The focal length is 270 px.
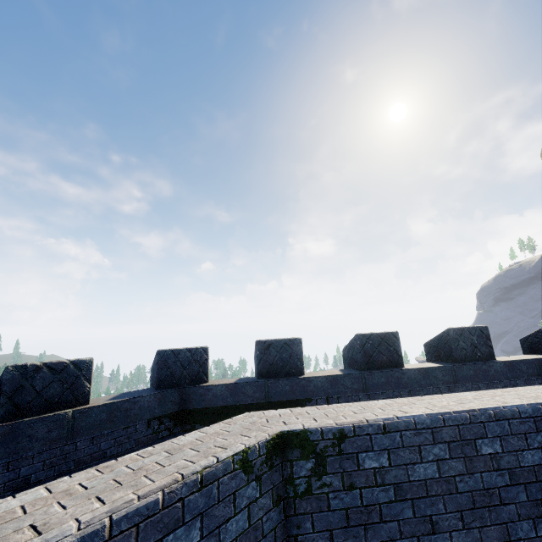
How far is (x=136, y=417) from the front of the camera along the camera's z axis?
5.99 meters

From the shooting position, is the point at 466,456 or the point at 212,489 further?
the point at 466,456

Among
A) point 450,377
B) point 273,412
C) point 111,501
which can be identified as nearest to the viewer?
point 111,501

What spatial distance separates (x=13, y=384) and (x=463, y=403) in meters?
7.36

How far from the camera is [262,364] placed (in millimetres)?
7613

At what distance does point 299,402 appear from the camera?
718 centimetres

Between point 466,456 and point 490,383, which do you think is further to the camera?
point 490,383

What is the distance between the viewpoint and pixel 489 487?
343cm

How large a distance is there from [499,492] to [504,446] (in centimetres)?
54

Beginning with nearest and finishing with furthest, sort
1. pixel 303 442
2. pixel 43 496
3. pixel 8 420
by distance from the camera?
pixel 43 496
pixel 303 442
pixel 8 420

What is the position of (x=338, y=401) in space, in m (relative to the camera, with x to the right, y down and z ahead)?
(1.81, 3.52, 7.28)

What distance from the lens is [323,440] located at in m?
3.38

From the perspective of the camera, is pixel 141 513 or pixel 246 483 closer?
pixel 141 513

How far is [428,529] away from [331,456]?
141cm

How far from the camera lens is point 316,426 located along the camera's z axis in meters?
3.44

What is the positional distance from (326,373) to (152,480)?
6.23m

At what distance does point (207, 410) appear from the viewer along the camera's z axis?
6926 mm

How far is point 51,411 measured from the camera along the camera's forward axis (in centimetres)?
504

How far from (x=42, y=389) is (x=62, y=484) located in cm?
364

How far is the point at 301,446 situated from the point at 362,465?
0.79 meters

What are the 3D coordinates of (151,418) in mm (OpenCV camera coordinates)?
(-2764, 3408, 6250)

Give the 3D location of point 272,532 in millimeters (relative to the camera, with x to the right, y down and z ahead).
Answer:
(14, 2834, 2939)

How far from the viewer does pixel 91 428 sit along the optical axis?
5.31 metres
